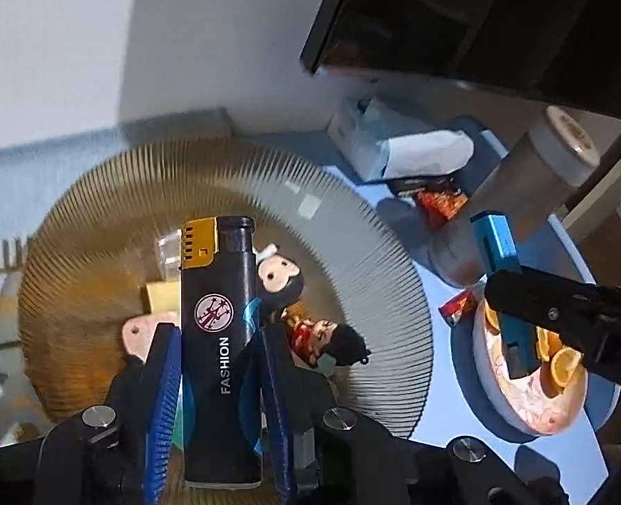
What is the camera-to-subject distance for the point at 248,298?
0.120 meters

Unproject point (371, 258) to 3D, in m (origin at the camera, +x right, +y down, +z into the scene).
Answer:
(0.050, 0.005, 0.346)

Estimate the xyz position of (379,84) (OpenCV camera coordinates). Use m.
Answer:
(0.085, -0.188, 0.461)

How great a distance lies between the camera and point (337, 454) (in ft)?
0.247

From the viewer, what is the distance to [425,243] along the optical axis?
18.13 inches

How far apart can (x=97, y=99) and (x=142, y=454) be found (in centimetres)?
32.3

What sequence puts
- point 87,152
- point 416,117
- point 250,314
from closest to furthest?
1. point 250,314
2. point 87,152
3. point 416,117

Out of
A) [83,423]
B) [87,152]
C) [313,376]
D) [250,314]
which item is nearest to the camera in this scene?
[83,423]

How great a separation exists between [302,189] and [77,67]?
0.209 meters

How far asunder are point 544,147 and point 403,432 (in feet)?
0.800

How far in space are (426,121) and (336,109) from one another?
0.344 ft

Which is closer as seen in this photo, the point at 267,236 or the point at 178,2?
the point at 178,2

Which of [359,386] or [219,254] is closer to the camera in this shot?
[219,254]

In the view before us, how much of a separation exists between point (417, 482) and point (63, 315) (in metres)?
0.244

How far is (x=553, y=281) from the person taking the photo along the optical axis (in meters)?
0.172

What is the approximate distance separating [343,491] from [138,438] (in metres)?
0.039

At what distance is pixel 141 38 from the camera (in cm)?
28.1

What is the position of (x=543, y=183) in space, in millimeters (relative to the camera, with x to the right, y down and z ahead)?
(203, -53, 326)

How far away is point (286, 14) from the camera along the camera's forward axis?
328 millimetres

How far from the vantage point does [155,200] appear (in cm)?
31.2

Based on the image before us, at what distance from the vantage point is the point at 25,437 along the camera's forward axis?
8.31 inches

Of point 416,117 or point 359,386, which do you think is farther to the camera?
point 416,117

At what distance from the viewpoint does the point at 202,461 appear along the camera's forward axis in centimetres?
10.6
